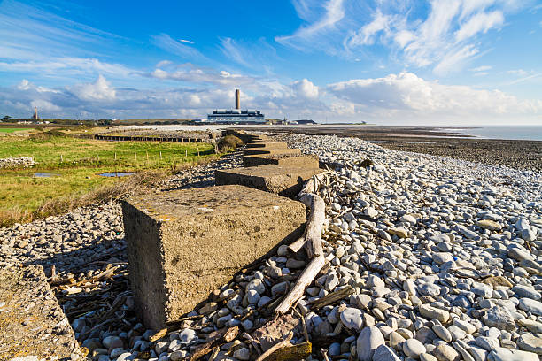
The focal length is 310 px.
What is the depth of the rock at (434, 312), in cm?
259.8
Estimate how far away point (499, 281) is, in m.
3.334
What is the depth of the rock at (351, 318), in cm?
253.7
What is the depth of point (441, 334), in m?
2.381
